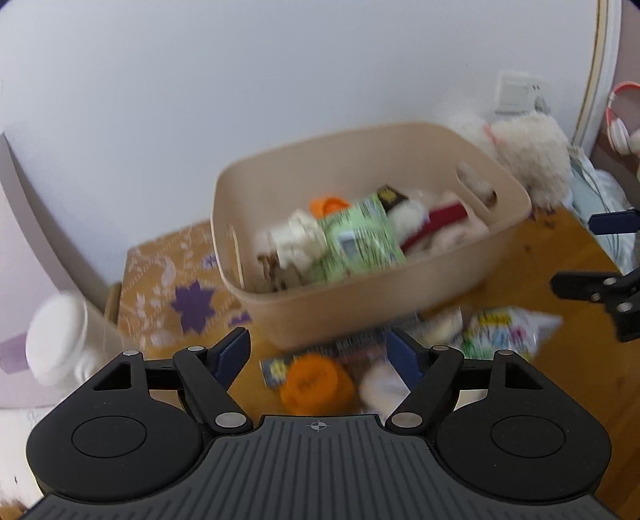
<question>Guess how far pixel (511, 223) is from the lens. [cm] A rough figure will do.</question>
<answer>That's 22 centimeters.</answer>
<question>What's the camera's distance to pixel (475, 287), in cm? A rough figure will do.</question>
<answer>I'd estimate 32 centimeters.</answer>
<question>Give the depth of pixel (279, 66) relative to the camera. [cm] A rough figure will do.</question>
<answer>Approximately 30 centimeters.</answer>
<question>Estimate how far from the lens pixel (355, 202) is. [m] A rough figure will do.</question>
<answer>0.40 meters or so.</answer>
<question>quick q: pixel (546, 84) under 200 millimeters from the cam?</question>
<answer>No</answer>
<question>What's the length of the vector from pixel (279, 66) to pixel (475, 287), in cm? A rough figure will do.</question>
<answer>My estimate is 35 centimeters.</answer>
